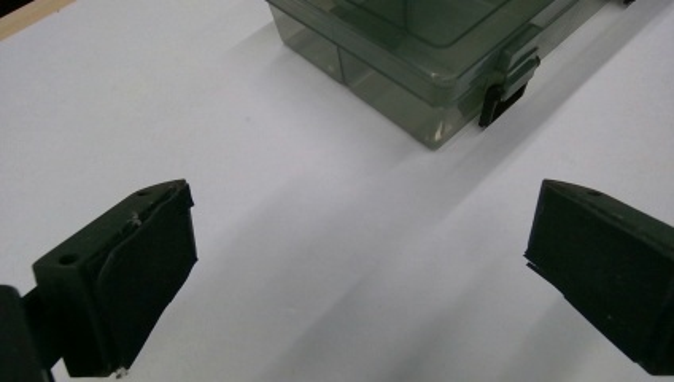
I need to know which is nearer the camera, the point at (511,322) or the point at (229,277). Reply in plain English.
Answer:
The point at (511,322), by the look of it.
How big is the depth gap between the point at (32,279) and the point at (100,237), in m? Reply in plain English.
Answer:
Looks like 0.097 m.
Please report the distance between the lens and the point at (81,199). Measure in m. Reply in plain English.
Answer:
Maybe 0.180 m.
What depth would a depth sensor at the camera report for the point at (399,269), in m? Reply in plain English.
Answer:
Around 0.137 m.
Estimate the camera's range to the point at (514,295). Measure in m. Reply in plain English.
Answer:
Maybe 0.126 m.
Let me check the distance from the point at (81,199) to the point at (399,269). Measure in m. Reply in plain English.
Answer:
Roughly 0.167 m in a straight line.
